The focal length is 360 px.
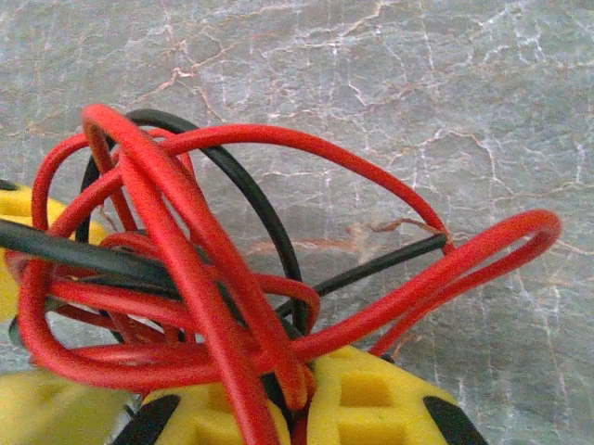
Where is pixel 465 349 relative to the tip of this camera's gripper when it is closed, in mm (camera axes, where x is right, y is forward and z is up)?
(54, 25, -8)

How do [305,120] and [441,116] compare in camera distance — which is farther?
[305,120]

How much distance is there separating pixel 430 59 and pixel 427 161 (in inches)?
1.52

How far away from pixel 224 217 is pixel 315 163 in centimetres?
4.9

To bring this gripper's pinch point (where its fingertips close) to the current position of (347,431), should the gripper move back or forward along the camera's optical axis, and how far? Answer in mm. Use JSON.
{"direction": "back", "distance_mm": 36}

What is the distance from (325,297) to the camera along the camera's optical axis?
138 mm

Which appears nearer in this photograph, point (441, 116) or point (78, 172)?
point (441, 116)

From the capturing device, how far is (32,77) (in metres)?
0.243

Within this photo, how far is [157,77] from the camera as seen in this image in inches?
7.60

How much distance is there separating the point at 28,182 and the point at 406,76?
0.782ft

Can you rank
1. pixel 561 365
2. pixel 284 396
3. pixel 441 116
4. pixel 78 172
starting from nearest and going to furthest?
pixel 284 396
pixel 561 365
pixel 441 116
pixel 78 172

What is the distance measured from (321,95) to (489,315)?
0.104m

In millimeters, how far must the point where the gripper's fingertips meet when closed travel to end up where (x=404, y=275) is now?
54

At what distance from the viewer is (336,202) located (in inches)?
5.63

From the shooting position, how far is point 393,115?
13.7 centimetres

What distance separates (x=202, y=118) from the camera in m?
0.176

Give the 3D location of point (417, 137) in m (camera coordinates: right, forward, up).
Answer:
(0.043, 0.133, 0.030)

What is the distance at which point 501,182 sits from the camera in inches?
4.70

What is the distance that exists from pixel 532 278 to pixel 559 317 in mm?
13

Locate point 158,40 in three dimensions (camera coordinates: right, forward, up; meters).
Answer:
(-0.078, 0.196, 0.098)

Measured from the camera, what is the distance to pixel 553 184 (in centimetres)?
11.3

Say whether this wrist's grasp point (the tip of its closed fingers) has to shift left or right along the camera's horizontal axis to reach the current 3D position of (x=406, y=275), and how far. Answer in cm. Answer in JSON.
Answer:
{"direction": "right", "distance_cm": 3.7}

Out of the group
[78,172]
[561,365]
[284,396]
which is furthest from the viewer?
[78,172]

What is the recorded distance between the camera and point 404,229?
5.15 inches

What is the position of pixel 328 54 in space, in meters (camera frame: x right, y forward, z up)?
(0.011, 0.151, 0.069)
